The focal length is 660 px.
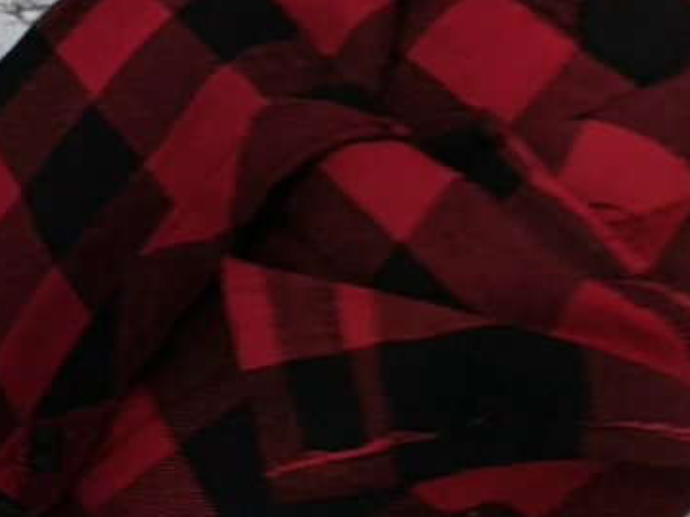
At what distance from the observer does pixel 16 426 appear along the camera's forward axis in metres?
0.173

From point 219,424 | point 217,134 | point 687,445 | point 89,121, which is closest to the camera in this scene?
point 687,445

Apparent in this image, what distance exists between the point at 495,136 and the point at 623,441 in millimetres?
87

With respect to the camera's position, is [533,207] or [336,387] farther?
[533,207]

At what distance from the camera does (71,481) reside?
0.538 ft

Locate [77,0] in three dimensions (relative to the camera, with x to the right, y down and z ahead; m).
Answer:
(-0.099, -0.094, 0.217)

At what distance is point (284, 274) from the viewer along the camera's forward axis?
0.466 ft

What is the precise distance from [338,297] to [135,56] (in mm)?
118

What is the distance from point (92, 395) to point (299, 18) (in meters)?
0.131

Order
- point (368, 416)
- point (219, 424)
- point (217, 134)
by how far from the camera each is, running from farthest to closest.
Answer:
1. point (217, 134)
2. point (219, 424)
3. point (368, 416)

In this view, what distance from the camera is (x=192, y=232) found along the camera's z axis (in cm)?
16.7

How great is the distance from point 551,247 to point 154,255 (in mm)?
100

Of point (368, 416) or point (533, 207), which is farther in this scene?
point (533, 207)

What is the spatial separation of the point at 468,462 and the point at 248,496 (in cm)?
5.5

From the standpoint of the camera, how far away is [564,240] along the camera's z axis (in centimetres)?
14.9

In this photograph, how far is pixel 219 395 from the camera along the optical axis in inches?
6.04

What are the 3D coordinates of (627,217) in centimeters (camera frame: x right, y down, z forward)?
(7.2, -1.0, 15.7)

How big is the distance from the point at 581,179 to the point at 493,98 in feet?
0.146

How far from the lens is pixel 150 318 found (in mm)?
164

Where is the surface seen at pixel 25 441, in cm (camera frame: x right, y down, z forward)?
(-9.2, 5.3, 17.0)

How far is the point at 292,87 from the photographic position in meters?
0.175

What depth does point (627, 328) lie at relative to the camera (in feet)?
0.417

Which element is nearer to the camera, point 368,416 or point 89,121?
point 368,416
